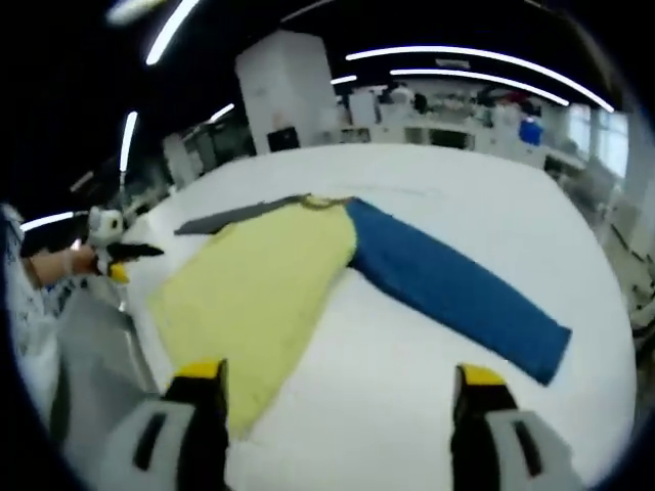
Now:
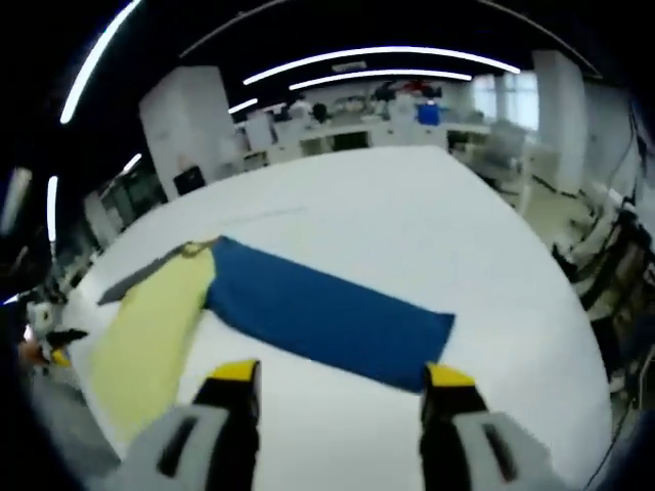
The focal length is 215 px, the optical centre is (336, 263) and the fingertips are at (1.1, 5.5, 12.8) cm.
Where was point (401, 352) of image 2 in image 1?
[536, 350]
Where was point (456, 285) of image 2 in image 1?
[569, 307]
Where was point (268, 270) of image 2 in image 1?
[416, 244]
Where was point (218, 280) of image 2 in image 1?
[365, 241]
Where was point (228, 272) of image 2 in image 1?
[374, 235]
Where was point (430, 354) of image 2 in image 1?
[553, 357]
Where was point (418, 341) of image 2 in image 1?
[543, 344]
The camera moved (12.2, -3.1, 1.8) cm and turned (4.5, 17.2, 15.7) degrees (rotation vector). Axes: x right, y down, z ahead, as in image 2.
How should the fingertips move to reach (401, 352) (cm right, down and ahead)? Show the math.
Match in image 1: (536, 350)
Lens distortion: too large to triangulate
Depth by eye: about 17.6 cm
Right of the camera: about 5.9 cm
Down from the camera: about 8.1 cm
From the fingertips = (right, down, depth) - fingertips = (5.9, 8.1, 17.6) - (1.1, 5.5, 12.8) = (4.8, 2.6, 4.8) cm
Between the fingers? no
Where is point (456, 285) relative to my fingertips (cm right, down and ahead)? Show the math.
Match in image 1: (569, 307)
Lens distortion: too large to triangulate
Depth by eye: about 22.0 cm
Right of the camera: about 13.9 cm
Down from the camera: about 2.6 cm
From the fingertips = (right, down, depth) - fingertips = (13.9, 2.6, 22.0) - (1.1, 5.5, 12.8) = (12.8, -2.9, 9.2) cm
Between the fingers? no
